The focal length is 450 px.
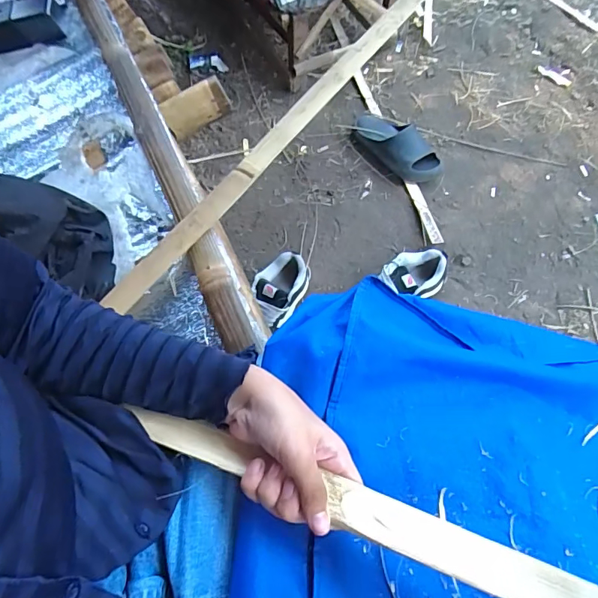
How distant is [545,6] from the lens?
1.47 m

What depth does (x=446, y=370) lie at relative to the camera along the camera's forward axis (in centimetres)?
40.1

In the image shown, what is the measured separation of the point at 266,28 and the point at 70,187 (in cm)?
106.1

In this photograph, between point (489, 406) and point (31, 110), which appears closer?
point (489, 406)

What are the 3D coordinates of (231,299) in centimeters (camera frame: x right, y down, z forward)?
(-8.2, 0.1, 57.0)

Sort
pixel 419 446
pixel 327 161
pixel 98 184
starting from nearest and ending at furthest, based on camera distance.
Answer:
1. pixel 419 446
2. pixel 98 184
3. pixel 327 161

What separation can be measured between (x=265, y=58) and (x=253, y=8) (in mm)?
142

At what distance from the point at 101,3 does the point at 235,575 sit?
39.10 inches

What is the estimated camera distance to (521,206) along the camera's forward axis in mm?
1193

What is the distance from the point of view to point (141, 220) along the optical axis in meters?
0.67

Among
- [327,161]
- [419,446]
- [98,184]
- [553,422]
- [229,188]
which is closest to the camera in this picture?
[419,446]

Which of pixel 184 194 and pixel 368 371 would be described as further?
pixel 184 194

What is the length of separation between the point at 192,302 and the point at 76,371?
8.87 inches

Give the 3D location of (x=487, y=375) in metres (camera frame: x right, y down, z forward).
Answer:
(0.178, 0.072, 0.409)

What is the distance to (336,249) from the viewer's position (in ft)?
3.91

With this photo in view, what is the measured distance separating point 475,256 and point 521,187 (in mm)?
279

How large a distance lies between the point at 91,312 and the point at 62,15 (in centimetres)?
78.1

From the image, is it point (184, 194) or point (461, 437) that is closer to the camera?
point (461, 437)

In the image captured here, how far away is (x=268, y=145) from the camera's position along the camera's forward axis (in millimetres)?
630

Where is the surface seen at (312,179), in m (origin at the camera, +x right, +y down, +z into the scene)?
(0.043, -0.340, 1.286)

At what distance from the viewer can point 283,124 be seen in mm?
637

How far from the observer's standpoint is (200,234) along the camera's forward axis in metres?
0.61

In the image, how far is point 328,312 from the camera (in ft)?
1.37
